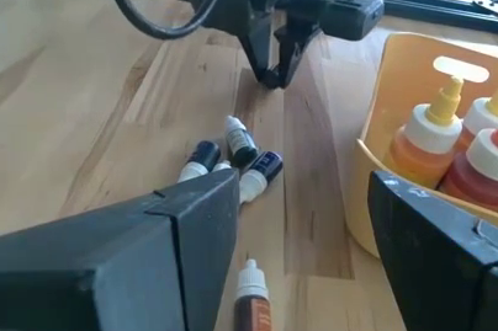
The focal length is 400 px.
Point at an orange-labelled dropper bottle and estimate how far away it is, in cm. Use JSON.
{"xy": [418, 159], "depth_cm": 21.7}
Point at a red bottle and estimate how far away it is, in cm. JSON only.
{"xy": [487, 167], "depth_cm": 20.5}
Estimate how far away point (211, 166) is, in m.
0.280
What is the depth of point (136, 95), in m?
0.351
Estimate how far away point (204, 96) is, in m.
0.367
